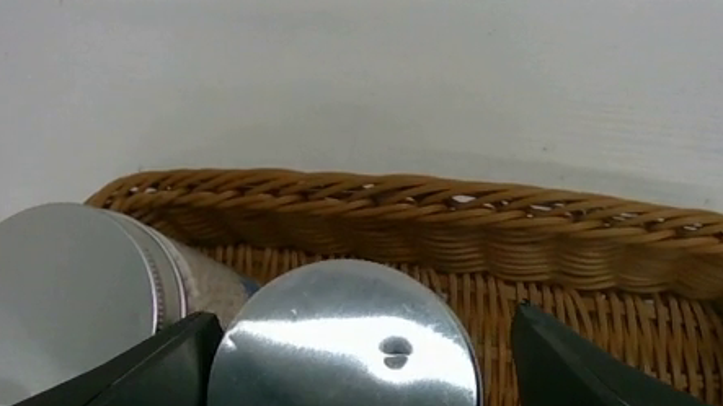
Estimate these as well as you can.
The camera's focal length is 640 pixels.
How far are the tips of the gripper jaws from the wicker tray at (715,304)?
18 cm

